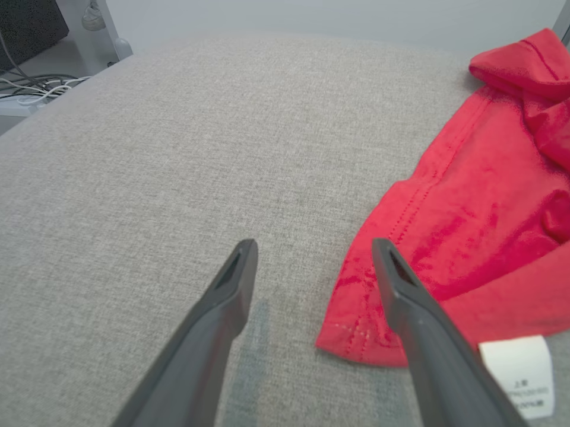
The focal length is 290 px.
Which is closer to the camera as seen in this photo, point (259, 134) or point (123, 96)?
point (259, 134)

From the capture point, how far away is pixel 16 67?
121.3 cm

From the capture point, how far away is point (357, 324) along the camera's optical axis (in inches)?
4.36

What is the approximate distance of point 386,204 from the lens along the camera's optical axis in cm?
14.9

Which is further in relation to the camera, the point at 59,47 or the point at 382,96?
the point at 59,47

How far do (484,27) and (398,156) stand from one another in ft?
1.900

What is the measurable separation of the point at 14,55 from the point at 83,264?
162.9 centimetres

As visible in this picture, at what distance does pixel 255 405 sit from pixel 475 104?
243 millimetres

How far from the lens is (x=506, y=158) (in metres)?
0.162

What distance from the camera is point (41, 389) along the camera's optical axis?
121mm

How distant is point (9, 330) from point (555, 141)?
29.9 cm

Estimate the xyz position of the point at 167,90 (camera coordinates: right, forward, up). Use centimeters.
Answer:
(-10.0, 26.5, 10.6)

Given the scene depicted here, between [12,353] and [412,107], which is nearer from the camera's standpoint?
[12,353]

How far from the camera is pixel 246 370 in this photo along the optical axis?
11.4cm

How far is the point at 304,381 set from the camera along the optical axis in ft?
0.357

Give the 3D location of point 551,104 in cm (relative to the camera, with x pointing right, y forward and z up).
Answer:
(18.6, 18.0, 7.8)

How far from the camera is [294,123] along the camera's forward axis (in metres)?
0.209
